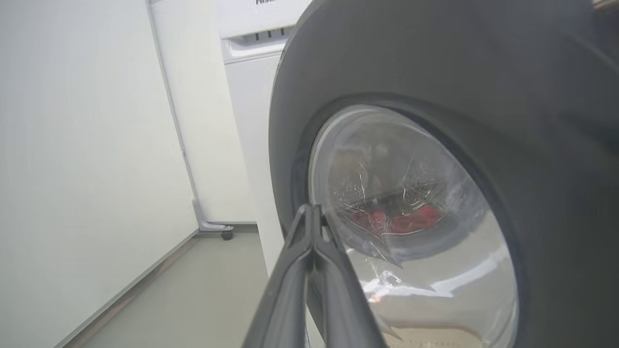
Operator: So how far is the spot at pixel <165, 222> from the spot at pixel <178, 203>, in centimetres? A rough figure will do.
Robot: ~10 centimetres
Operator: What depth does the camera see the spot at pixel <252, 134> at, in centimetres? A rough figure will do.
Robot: ~40 centimetres
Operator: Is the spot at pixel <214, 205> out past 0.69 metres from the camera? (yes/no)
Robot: Yes
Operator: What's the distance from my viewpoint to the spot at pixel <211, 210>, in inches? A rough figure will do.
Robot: ~47 inches
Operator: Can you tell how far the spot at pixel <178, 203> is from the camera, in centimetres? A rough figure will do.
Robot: ~108 centimetres
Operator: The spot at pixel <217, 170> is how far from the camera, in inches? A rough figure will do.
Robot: ~43 inches
